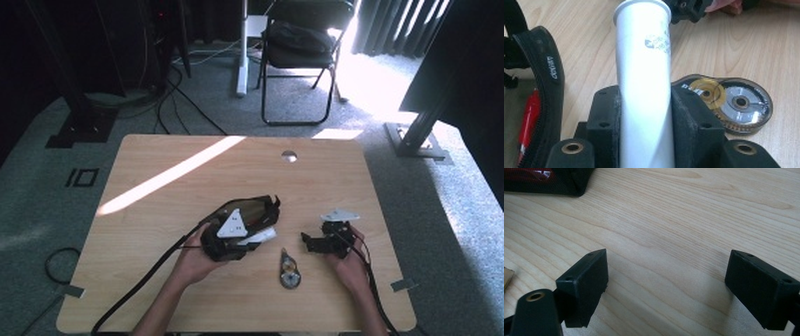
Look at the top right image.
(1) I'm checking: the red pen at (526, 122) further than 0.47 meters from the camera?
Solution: nope
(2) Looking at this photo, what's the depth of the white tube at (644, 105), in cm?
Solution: 9.4 centimeters
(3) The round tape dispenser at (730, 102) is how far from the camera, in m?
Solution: 0.212 meters
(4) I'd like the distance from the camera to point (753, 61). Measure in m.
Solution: 0.259 meters
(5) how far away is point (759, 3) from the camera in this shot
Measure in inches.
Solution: 12.4 inches
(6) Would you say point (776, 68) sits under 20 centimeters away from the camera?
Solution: nope
